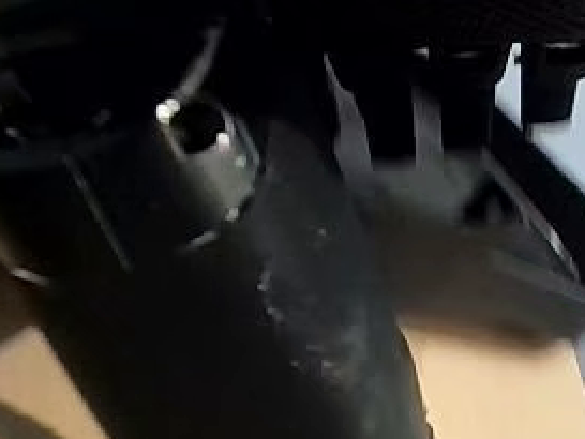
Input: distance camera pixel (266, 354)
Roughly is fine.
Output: Estimated at 0.06 metres.
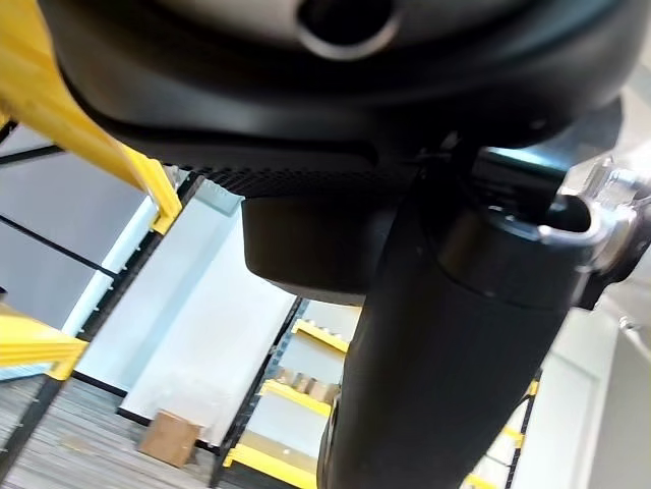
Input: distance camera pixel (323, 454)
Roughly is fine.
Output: Estimated at 0.09 metres.
